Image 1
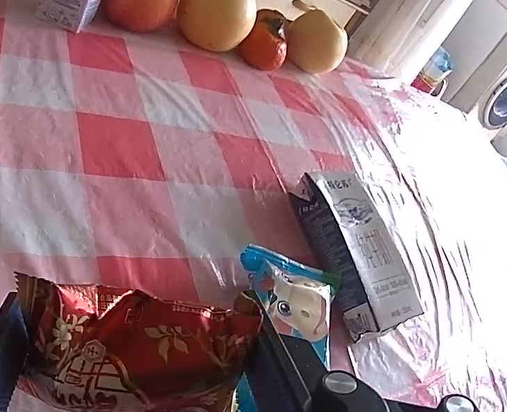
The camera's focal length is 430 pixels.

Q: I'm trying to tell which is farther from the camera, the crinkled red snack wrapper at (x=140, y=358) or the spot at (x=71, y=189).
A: The spot at (x=71, y=189).
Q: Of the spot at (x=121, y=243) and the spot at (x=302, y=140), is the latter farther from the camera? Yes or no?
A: Yes.
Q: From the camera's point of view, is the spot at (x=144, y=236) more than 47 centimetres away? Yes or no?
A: No.
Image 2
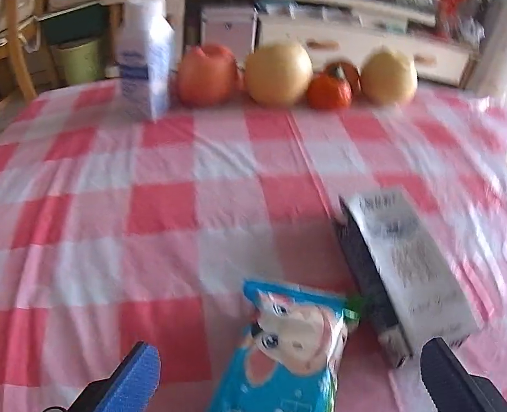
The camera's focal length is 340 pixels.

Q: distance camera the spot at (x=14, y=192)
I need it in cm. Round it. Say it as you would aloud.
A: Twenty-seven centimetres.
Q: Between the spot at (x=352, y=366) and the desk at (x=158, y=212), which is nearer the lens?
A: The spot at (x=352, y=366).
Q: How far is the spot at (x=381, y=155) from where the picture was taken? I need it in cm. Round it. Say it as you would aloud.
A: Thirty-four centimetres.
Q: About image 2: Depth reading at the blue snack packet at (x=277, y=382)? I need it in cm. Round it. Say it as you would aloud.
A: Fifteen centimetres.
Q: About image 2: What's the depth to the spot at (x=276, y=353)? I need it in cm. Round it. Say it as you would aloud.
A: Sixteen centimetres.
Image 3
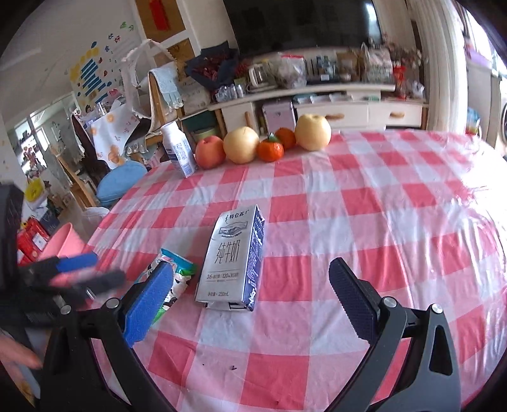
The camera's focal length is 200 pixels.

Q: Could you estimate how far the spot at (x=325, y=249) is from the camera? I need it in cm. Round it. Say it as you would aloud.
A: Twenty-one centimetres.
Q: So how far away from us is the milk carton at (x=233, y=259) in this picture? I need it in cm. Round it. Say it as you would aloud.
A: Nineteen centimetres.
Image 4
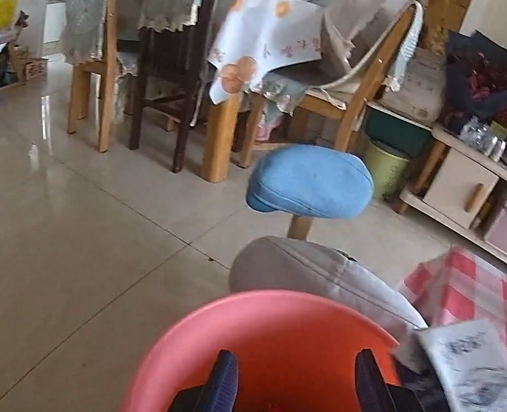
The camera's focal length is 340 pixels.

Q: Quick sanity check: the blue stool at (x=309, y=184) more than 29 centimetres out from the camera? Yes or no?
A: Yes.
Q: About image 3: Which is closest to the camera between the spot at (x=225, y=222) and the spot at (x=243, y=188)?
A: The spot at (x=225, y=222).
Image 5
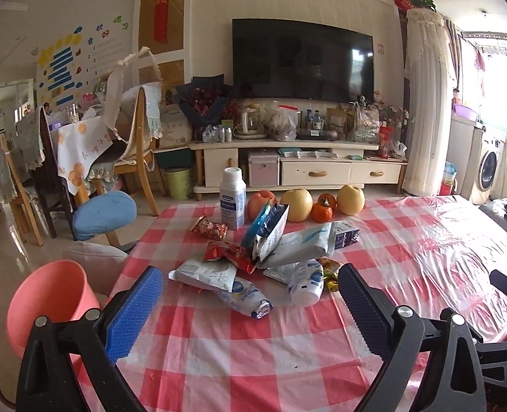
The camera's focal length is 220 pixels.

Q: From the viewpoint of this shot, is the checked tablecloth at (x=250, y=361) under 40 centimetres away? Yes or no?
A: Yes.
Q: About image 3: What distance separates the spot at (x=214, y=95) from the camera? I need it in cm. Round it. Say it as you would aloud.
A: One hundred thirty-three centimetres.
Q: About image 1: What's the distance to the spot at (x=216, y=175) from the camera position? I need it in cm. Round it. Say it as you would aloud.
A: Thirty centimetres.
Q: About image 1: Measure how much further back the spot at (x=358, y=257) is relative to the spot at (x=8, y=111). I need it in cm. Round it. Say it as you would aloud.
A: Six centimetres.
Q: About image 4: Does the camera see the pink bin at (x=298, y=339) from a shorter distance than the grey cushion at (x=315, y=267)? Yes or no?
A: Yes.
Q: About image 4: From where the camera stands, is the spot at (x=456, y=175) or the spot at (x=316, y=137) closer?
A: The spot at (x=456, y=175).
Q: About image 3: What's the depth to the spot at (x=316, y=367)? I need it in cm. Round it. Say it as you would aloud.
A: Twelve centimetres.
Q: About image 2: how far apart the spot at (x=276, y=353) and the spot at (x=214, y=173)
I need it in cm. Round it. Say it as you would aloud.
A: Eighteen centimetres.
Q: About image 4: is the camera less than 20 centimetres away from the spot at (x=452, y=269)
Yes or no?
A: No.
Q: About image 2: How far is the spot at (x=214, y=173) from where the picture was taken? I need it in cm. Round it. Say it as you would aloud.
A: Thirty centimetres.
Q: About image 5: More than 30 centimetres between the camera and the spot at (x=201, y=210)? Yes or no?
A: Yes.
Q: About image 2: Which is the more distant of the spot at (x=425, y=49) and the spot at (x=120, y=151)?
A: The spot at (x=425, y=49).
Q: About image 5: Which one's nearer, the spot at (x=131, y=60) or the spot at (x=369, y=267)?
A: The spot at (x=369, y=267).
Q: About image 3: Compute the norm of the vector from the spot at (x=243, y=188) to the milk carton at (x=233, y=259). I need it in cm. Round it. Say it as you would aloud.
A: Eighteen centimetres.
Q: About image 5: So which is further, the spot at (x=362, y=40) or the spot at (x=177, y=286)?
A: The spot at (x=362, y=40).
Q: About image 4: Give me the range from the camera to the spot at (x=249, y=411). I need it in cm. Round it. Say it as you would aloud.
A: Thirty-one centimetres.
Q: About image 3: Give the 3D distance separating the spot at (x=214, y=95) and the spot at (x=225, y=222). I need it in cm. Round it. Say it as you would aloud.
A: One hundred forty-two centimetres.
